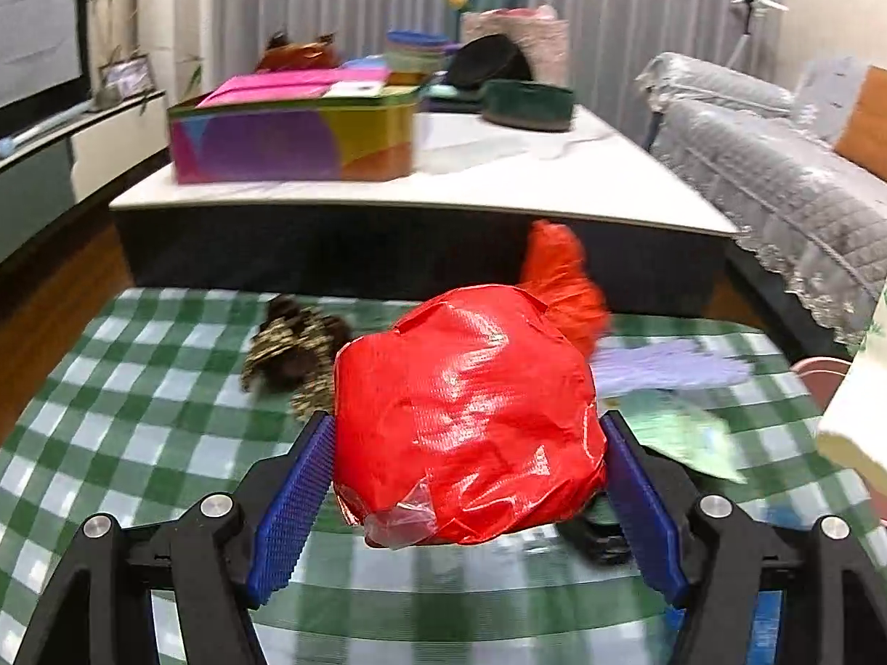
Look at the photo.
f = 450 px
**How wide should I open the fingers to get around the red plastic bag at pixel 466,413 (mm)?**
about 69 millimetres

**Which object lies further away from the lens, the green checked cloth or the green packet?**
the green packet

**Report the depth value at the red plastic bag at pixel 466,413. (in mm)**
about 103 millimetres

